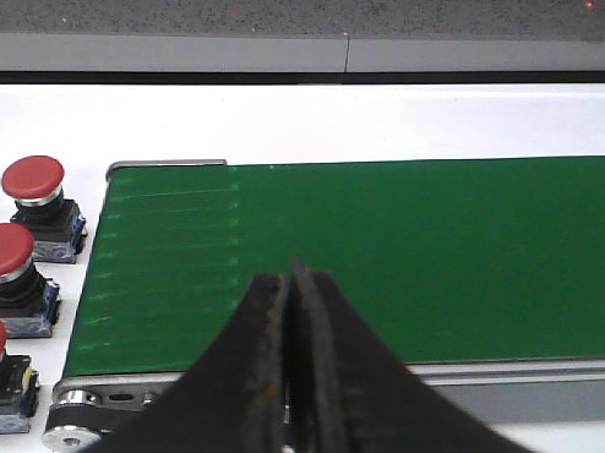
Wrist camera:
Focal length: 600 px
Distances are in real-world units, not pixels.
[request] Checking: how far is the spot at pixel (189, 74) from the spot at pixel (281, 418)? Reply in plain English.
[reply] My estimate is 54.6 cm.
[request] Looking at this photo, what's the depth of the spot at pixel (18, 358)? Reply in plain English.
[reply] Around 33.9 cm.
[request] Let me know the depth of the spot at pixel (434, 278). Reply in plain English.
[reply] Roughly 34.3 cm from the viewpoint.
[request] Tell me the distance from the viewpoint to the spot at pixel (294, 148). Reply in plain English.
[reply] I'd say 51.7 cm.
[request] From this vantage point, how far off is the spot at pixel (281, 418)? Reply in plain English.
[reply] It's 6.9 cm away.
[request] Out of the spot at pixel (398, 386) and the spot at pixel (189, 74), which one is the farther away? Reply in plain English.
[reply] I'd go with the spot at pixel (189, 74).
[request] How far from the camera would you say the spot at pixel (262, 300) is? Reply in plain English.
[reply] About 9.6 cm from the camera.
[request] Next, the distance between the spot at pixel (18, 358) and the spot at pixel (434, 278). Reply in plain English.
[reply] Roughly 23.5 cm in a straight line.
